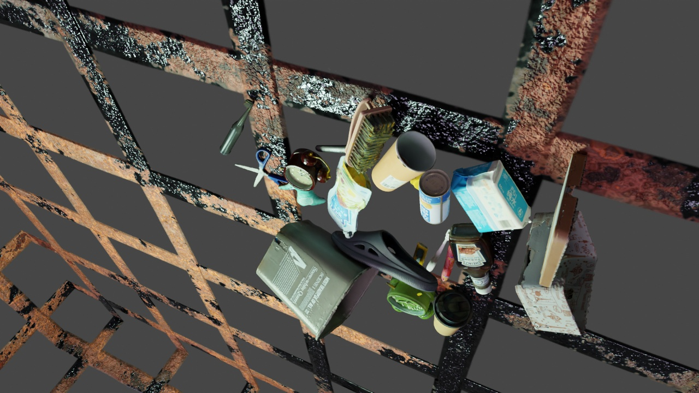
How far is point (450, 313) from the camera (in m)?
1.16
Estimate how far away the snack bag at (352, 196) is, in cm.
106.0
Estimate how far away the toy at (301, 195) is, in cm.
114.1
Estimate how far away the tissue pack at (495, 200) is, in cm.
86.7
